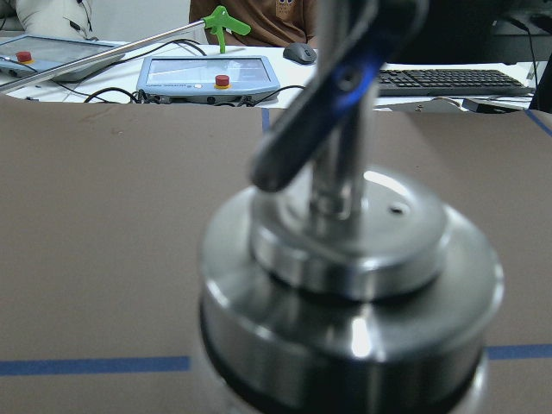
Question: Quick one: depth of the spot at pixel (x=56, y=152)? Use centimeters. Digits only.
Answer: 44.3

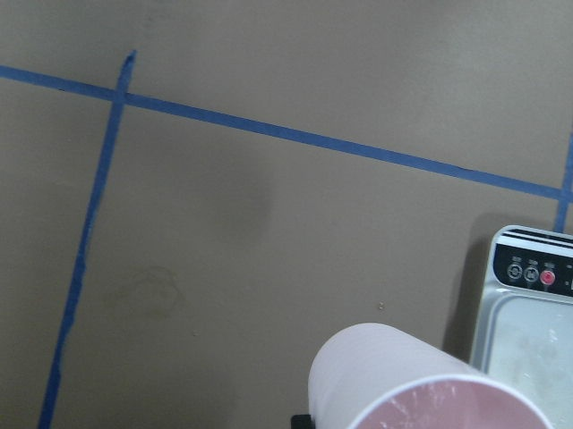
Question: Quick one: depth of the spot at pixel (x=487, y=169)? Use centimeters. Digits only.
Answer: 36.9

